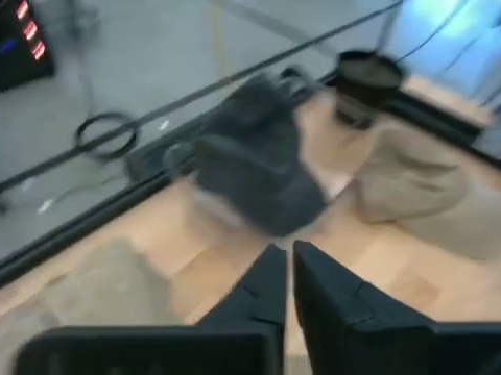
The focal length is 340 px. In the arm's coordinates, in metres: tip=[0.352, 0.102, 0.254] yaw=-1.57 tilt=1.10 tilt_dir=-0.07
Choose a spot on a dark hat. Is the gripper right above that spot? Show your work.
Dark hat: pixel (258, 166)
Spot straight below the gripper: below the picture
Gap right in the picture ≈ 0.012 m
Gap up in the picture ≈ 0.200 m
Picture right, in the arm's axes = (cos(yaw), sin(yaw)) = (cos(-1.57), sin(-1.57)) = (0.001, -1.000)
Picture up, in the arm's axes = (-sin(yaw), cos(yaw)) = (1.000, 0.001)
Move = gap right * picture right + gap up * picture up = 0.012 * (0.001, -1.000) + 0.200 * (1.000, 0.001) = (0.200, -0.012) m
Goal = tip + move = (0.352, 0.102) + (0.200, -0.012) = (0.552, 0.090) m
Length of the move = sqrt(0.200^2 + (-0.012)^2) = 0.200 m
Lined up (within 0.02 m)? 0.200 >= 0.02, so no
